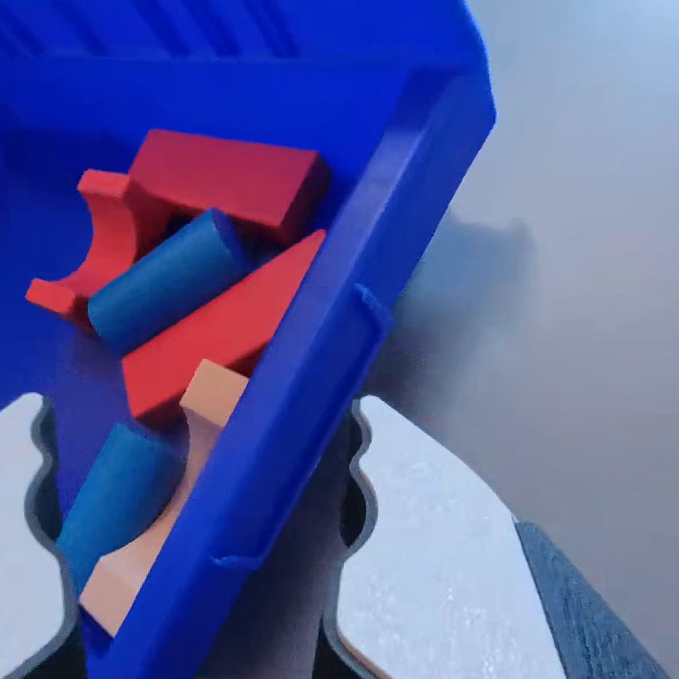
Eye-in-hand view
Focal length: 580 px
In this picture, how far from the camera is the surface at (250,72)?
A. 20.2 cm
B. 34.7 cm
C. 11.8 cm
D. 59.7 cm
A.
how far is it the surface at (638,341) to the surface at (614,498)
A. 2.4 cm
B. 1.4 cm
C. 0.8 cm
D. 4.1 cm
D.
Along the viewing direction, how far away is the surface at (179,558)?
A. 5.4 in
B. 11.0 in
A.
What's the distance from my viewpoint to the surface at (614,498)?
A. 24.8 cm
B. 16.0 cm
B.
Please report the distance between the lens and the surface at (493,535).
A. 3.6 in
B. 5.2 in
A.
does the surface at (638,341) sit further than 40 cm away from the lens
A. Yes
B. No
B.
